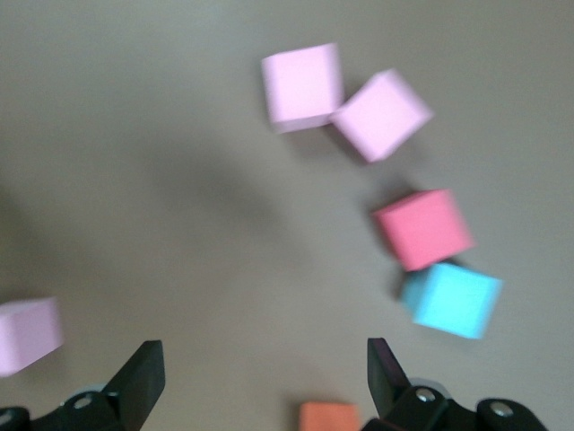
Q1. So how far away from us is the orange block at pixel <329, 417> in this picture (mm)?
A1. approx. 373 mm

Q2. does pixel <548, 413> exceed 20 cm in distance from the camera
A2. yep

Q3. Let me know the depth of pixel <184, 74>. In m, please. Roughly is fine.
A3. approx. 0.39 m

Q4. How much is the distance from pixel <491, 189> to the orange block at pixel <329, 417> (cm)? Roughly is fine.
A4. approx. 30 cm

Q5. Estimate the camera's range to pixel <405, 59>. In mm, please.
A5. approx. 376 mm

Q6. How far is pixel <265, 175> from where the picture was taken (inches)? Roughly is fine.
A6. approx. 15 in

